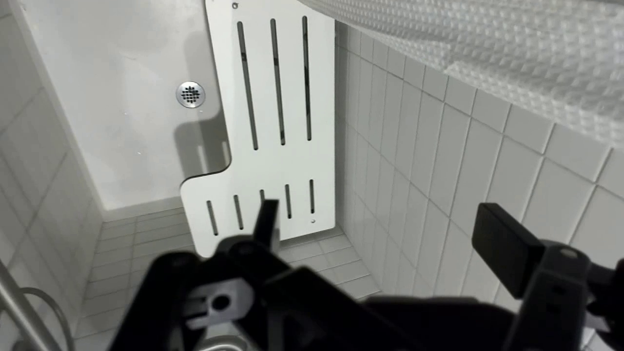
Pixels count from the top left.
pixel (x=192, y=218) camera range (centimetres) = 120.8
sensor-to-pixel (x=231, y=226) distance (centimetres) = 128.7
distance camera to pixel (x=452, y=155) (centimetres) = 71.8
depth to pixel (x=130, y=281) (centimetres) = 125.9
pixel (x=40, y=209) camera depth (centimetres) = 102.9
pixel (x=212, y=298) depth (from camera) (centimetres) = 11.0
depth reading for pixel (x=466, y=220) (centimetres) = 72.2
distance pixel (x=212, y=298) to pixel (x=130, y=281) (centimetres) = 134.3
